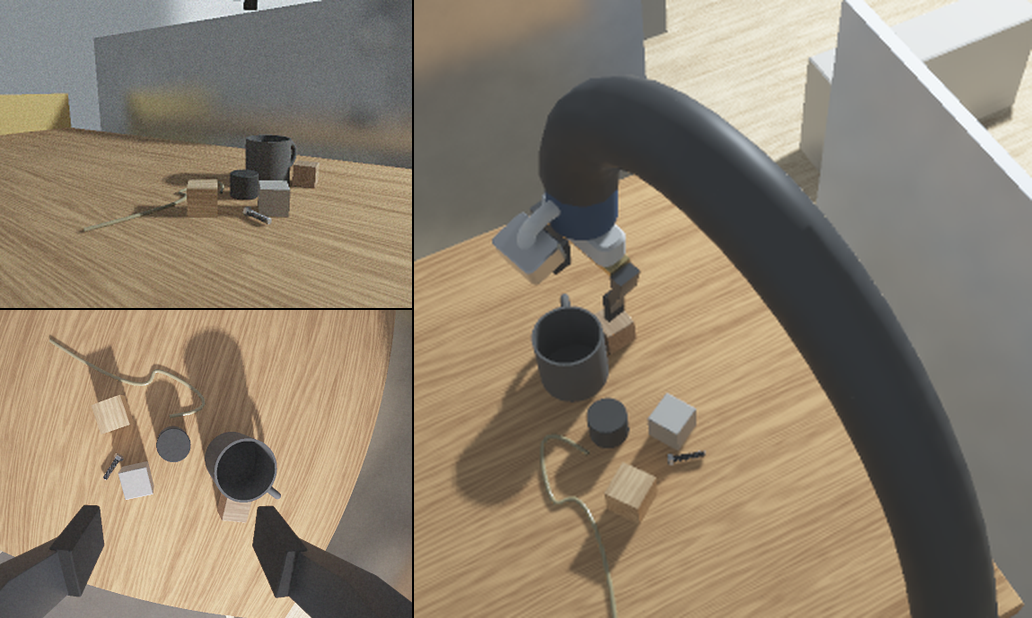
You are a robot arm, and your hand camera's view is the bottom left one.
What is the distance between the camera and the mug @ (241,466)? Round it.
40 centimetres
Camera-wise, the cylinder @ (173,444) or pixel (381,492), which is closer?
the cylinder @ (173,444)
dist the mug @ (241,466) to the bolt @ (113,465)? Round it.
19 centimetres
